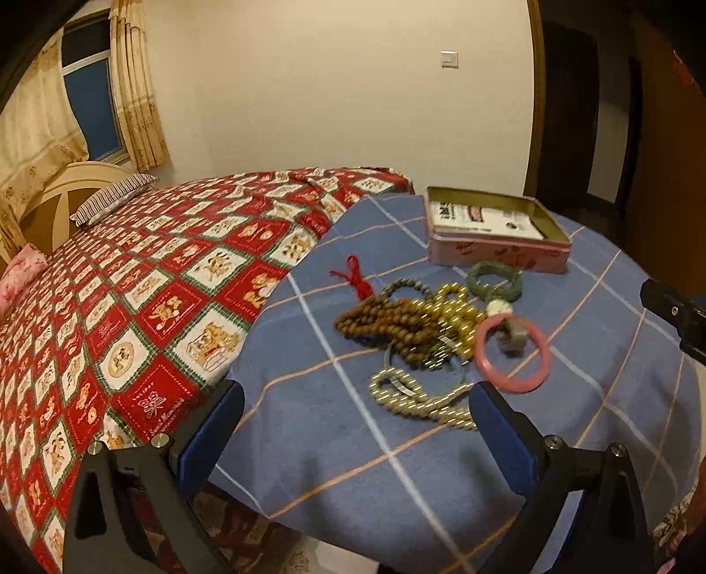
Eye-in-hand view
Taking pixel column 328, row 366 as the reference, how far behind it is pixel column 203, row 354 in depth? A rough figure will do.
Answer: 0.04 meters
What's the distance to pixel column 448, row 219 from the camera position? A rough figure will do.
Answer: 0.40 meters
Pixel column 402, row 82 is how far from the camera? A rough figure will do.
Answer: 1.07 meters
